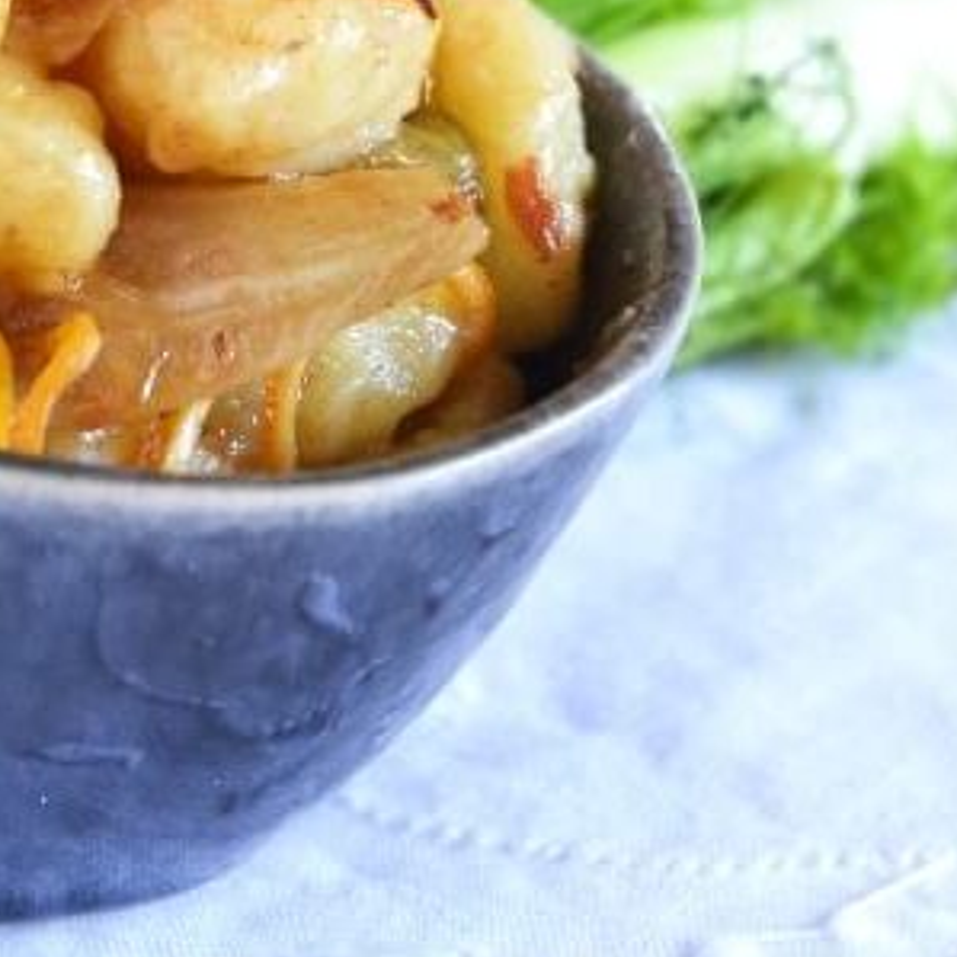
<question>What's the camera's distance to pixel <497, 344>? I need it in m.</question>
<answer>0.437 m.</answer>
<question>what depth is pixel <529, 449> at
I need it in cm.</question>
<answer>40.9 cm.</answer>
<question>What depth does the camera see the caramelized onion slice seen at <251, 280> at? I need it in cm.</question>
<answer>41.6 cm.</answer>
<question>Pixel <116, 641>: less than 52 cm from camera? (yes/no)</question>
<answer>Yes.</answer>
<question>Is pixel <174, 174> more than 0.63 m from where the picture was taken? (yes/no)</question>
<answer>No.</answer>
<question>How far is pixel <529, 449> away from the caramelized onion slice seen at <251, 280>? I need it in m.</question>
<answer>0.024 m.</answer>
